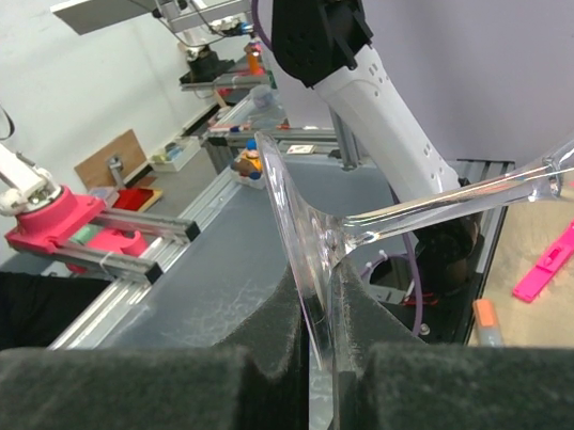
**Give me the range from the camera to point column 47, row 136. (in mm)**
approximately 2511 mm

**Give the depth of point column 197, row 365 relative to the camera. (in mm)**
approximately 34 mm

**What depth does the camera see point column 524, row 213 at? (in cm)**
approximately 67.4 cm

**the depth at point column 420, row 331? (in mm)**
approximately 558 mm

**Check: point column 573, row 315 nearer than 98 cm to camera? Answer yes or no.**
yes

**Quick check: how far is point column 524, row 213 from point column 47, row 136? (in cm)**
approximately 246.8 cm

